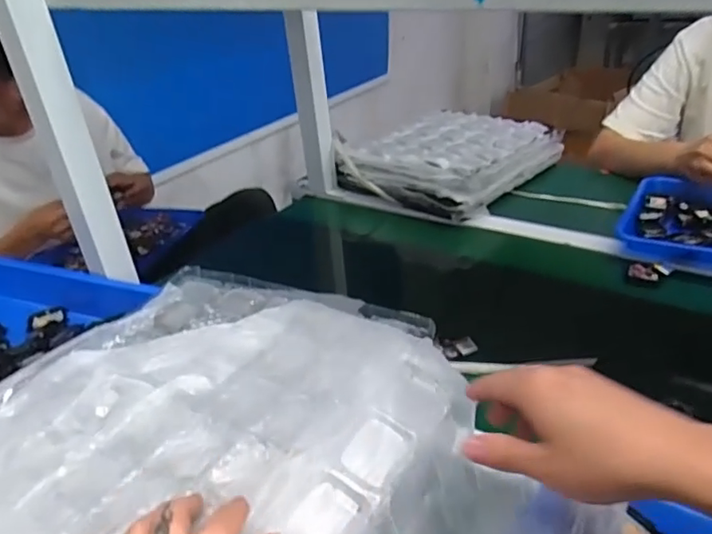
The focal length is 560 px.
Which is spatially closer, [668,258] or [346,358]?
[346,358]

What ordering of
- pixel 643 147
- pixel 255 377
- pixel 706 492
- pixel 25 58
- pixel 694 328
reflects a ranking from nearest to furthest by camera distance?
pixel 706 492 → pixel 255 377 → pixel 25 58 → pixel 643 147 → pixel 694 328

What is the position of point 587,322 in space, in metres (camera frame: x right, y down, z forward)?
(0.556, 0.133, 1.329)

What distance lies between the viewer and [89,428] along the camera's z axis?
0.44m

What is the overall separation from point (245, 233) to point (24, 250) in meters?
0.38

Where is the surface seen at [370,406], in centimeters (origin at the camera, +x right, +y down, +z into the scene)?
(1.1, 10.5, 42.2)

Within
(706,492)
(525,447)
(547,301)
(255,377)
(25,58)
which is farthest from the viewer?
(547,301)

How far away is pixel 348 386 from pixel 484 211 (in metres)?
0.53

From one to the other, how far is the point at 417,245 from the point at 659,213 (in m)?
0.38

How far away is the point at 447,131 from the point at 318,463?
2.588ft

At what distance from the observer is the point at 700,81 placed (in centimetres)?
97.7

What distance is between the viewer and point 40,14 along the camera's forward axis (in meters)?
0.57

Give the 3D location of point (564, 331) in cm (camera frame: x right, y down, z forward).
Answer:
(53.8, 16.8, 143.1)

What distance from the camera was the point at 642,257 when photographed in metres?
0.75

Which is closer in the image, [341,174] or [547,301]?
[341,174]

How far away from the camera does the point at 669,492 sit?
0.884ft

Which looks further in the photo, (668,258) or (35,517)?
(668,258)

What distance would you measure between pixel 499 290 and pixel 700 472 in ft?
4.57

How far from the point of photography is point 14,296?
2.642ft

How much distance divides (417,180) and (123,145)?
2.119 feet

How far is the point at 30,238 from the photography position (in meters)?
0.97

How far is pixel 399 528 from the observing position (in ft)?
1.26

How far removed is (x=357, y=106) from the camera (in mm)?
2129
